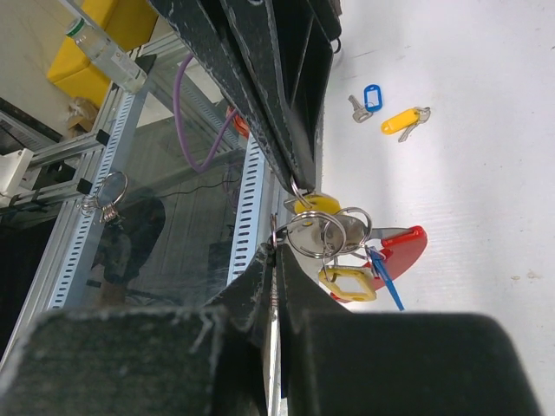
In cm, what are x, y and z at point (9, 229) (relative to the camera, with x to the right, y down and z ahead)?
(-73.0, 5.1, 90.7)

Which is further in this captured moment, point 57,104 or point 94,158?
point 57,104

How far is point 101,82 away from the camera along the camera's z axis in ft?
7.52

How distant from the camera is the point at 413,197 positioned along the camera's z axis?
376 millimetres

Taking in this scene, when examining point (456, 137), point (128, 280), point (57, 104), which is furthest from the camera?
point (57, 104)

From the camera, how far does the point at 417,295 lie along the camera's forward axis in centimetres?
33.2

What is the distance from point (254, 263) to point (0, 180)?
94.2cm

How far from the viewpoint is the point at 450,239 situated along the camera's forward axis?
13.38 inches

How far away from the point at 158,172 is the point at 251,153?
0.781ft

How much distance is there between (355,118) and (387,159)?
3.29 inches

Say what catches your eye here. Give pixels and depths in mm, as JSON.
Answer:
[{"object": "blue-tagged key", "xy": [372, 96], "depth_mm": 457}, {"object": "yellow-tagged key", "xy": [314, 205], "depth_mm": 151}]

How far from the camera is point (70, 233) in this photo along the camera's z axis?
65.2cm

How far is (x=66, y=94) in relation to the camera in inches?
95.69

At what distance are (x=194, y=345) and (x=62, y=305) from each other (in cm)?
66.5

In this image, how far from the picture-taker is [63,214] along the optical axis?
2.270ft

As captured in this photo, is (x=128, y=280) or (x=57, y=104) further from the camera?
(x=57, y=104)

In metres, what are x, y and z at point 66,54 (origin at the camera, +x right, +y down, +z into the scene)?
(-1.509, -1.110, 2.371)

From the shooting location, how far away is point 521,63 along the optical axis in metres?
0.39
